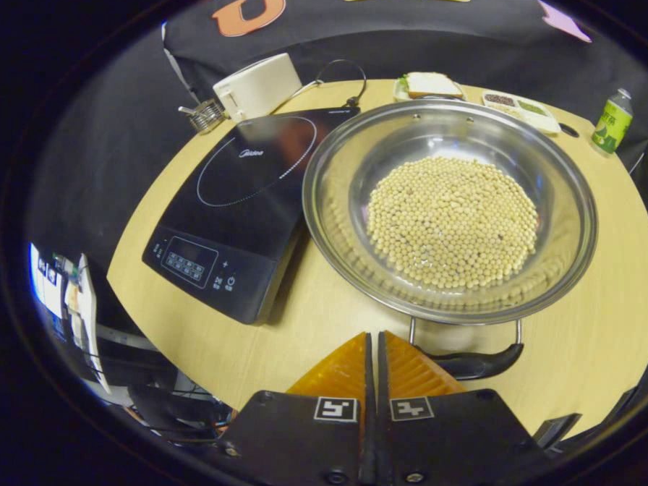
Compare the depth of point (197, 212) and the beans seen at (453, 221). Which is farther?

point (197, 212)

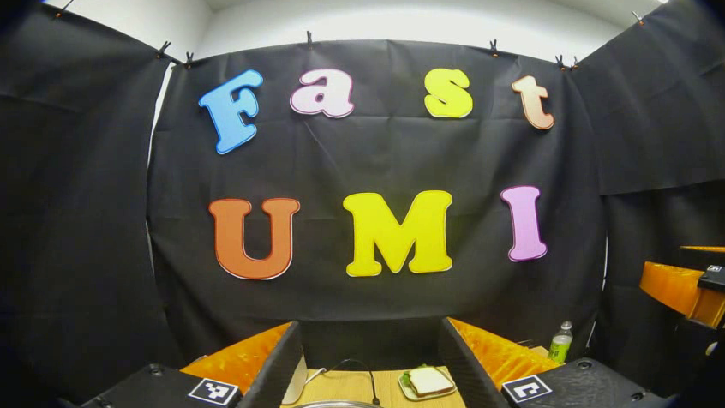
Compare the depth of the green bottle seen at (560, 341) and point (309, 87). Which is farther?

point (309, 87)

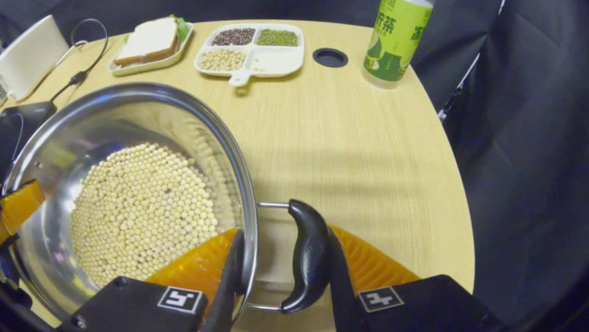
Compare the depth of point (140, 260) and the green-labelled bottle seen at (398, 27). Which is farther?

the green-labelled bottle seen at (398, 27)

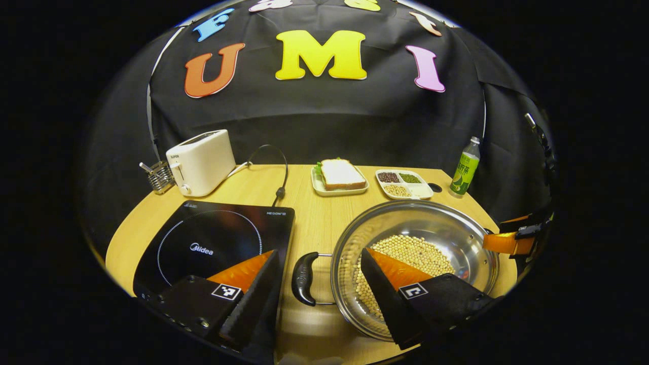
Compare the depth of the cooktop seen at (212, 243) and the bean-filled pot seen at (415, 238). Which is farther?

the bean-filled pot

